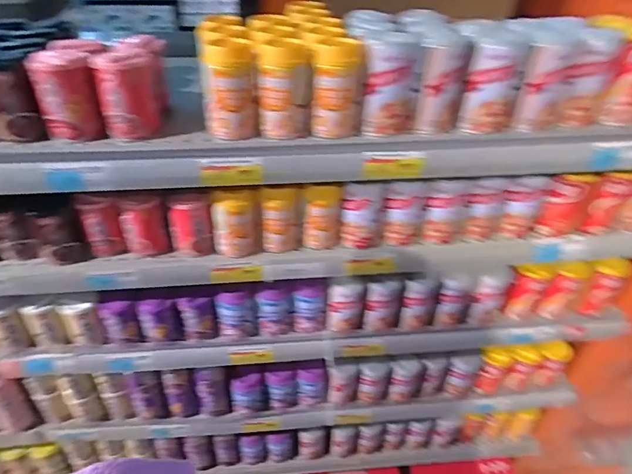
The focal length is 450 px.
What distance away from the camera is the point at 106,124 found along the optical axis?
1.827 feet

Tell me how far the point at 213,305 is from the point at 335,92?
417mm

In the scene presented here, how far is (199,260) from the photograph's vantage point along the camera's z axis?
68.6 cm

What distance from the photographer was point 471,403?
40.90 inches

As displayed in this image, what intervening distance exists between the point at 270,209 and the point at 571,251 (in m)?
0.511

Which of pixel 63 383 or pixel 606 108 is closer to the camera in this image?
pixel 606 108

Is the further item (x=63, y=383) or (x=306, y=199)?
(x=63, y=383)

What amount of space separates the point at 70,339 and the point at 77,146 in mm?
381

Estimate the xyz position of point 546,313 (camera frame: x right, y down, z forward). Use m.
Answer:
(0.434, 0.145, 0.865)

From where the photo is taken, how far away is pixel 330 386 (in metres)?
0.951

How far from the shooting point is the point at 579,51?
0.590 metres

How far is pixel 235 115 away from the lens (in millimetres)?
558

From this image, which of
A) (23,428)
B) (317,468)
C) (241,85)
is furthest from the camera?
(317,468)

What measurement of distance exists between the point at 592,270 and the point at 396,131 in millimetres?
532

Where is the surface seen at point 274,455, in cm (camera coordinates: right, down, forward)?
(-10.2, 53.1, 107.8)

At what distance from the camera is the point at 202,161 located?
559 mm

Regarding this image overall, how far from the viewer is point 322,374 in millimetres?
905

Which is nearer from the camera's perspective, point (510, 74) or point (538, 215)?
point (510, 74)

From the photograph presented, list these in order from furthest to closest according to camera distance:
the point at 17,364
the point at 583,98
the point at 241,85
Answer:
the point at 17,364 > the point at 583,98 > the point at 241,85

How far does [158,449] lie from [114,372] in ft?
0.985

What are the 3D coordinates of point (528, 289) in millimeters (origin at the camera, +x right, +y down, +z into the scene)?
(384, 95, 827)

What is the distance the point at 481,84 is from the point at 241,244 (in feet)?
1.308

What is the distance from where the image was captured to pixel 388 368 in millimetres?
928
